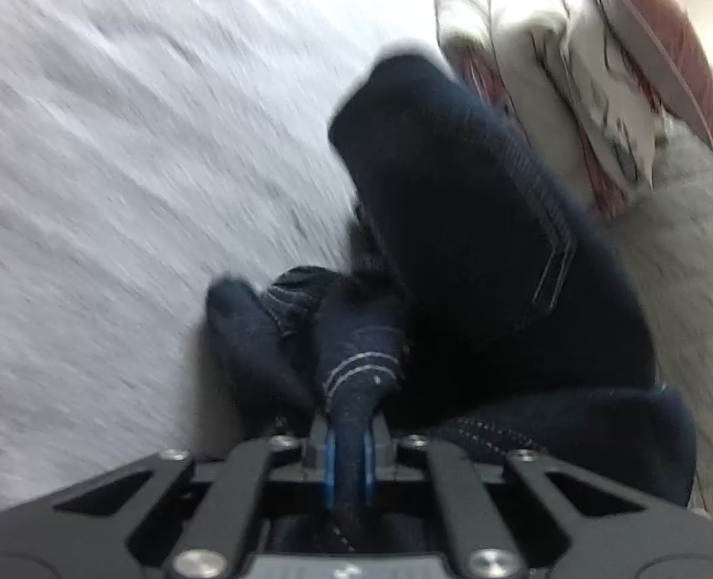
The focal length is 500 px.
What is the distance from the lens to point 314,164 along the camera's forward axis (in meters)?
0.352

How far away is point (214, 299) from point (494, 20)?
2.438 ft

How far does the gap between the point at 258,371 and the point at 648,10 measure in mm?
799

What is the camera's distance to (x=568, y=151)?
885mm

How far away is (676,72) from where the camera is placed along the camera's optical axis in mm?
662

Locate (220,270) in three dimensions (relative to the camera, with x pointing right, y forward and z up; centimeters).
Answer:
(-6.8, 24.6, 1.0)

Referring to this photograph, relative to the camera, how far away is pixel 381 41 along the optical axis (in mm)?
592

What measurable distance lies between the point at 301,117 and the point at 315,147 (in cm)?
2.7

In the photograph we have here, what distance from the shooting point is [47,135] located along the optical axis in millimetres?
189

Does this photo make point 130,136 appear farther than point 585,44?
No

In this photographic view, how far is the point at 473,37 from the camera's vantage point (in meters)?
0.770

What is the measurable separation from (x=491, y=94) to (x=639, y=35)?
0.289 metres

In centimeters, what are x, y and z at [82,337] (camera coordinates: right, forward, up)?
(-10.7, 17.5, -1.8)

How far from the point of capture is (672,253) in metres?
0.881

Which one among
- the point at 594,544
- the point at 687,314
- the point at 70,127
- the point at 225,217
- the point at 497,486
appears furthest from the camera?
the point at 687,314

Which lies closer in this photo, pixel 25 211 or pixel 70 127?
pixel 25 211

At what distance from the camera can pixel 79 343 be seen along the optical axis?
17.3 centimetres

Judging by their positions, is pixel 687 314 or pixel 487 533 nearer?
pixel 487 533

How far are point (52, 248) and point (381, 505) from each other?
0.531 ft

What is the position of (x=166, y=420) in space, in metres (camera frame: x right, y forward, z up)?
(-0.078, 0.190, -0.053)

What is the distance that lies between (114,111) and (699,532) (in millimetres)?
277

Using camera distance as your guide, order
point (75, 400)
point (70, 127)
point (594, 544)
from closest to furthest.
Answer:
point (594, 544) < point (75, 400) < point (70, 127)

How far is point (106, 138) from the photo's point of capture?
0.712 ft
